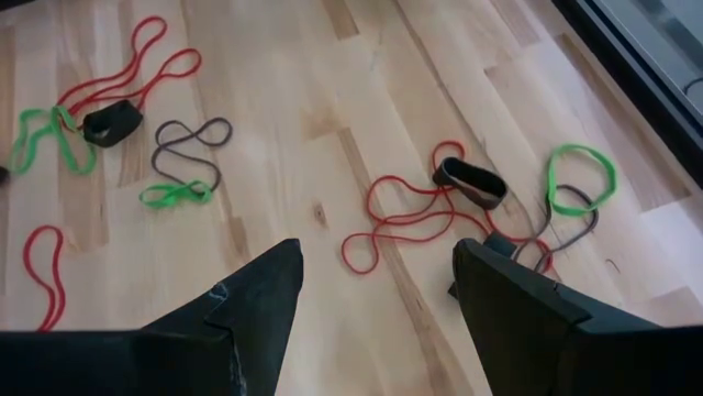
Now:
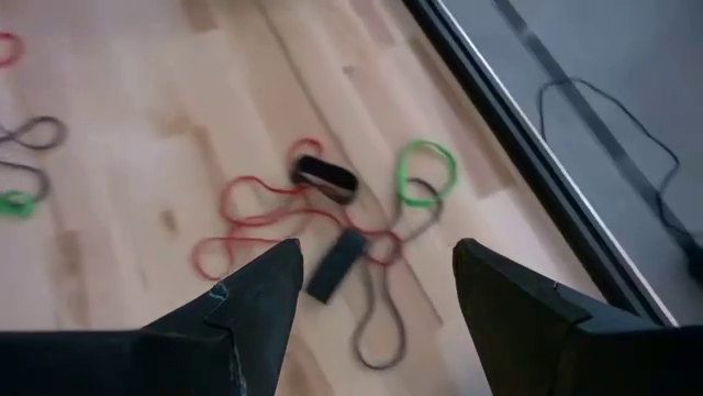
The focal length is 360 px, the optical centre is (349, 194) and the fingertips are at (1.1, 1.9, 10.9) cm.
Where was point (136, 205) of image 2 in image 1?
[290, 198]
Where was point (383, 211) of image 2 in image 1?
[529, 218]
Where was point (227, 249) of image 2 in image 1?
[372, 245]
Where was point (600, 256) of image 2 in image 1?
out of view
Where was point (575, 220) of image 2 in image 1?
out of view
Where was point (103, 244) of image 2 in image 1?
[264, 232]
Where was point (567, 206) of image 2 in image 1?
out of view
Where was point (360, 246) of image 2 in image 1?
[509, 253]
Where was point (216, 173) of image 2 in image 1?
[361, 172]
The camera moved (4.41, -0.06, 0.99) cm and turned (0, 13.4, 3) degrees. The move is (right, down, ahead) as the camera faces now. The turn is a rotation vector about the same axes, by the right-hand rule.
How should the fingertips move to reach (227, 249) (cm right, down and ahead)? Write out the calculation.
In image 1: (372, 245)
Lens distortion: small
Without the rotation = (372, 245) rotated by (0, -13.4, -3) degrees = (290, 247)
Disparity in x = 290 − 227 = 63 px
Pixels from centre = 290 − 349 = -59 px
Depth = (focal length × move right − pixels from centre × move ahead) / disparity = (360 × 4.41 − (-59) × 0.99) / 63 = (1587.6 − (-58.41)) / 63 = 1646.01 / 63 = 26.1 cm
Right of the camera = (x − centre x) × depth / focal length = (227 − 349) × 26.1 / 360 = -8.8 cm
Down from the camera = (y − centre y) × depth / focal length = (249 − 194) × 26.1 / 360 = 4.0 cm
From the fingertips = (right, down, depth) − fingertips = (-8.8, 4.0, 26.1) − (1.1, 1.9, 10.9) = (-9.9, 2.1, 15.2) cm
Would the fingertips close on that exact spot? no
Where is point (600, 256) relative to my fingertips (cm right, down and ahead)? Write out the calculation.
In image 1: out of view, so can't triangulate
Depth ≈ 27.0 cm
Right of the camera ≈ 19.1 cm
Down from the camera ≈ 4.8 cm
From the fingertips = (right, down, depth) − fingertips = (19.1, 4.8, 27.0) − (1.1, 1.9, 10.9) = (18.0, 2.9, 16.1) cm
Would the fingertips close on that exact spot? no
